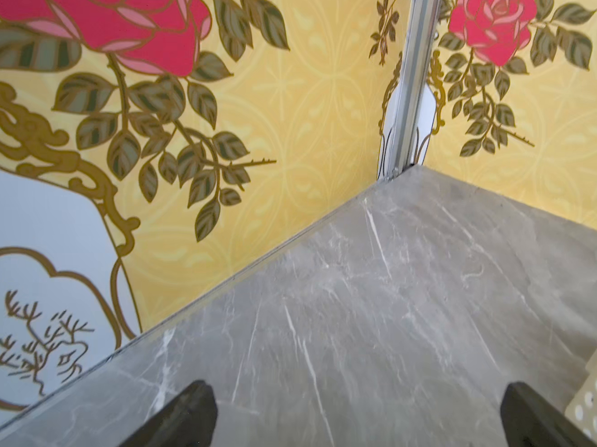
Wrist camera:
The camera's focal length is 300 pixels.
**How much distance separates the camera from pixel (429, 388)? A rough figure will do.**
0.22 m

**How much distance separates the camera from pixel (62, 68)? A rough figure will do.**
0.22 m

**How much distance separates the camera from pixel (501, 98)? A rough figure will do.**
0.44 m

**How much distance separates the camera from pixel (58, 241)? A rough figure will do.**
0.25 m

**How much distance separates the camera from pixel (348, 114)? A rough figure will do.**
0.44 m

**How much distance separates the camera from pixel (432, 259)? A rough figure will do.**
0.34 m

